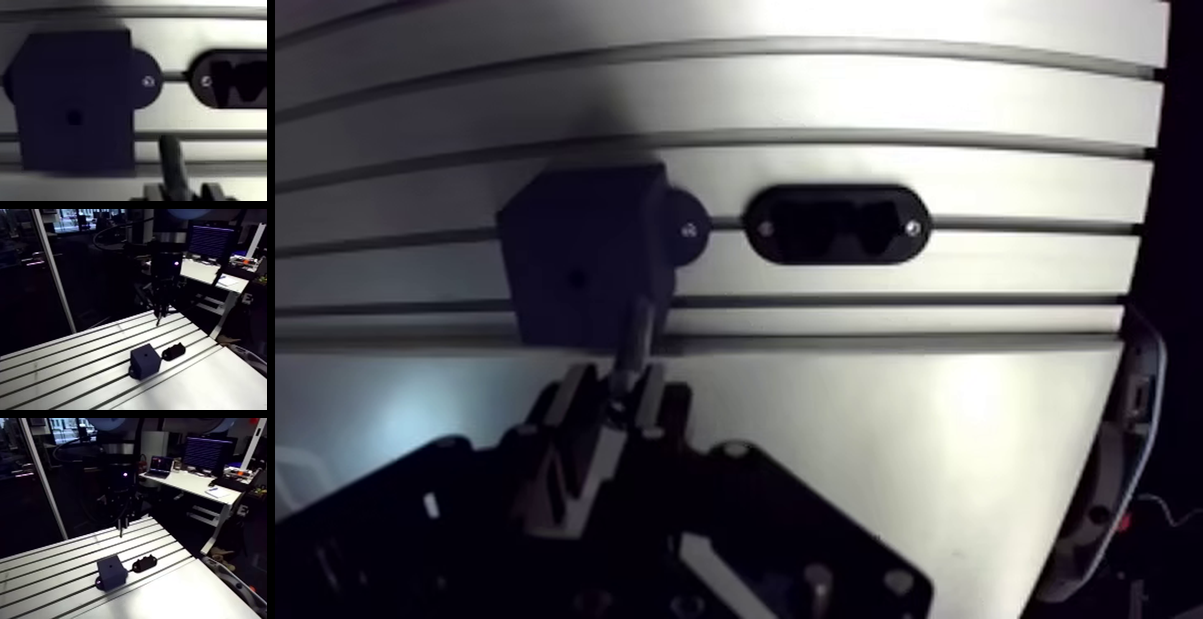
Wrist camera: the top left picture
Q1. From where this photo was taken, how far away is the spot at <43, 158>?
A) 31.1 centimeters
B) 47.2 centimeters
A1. A

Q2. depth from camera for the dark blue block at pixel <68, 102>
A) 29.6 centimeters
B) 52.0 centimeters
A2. A

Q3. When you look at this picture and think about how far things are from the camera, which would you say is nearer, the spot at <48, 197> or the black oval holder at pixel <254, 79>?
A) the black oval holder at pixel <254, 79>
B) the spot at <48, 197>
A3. A

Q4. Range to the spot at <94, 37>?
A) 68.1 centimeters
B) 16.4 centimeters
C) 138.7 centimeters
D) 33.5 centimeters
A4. D

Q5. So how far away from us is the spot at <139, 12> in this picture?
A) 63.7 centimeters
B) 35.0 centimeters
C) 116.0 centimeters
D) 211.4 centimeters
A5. B

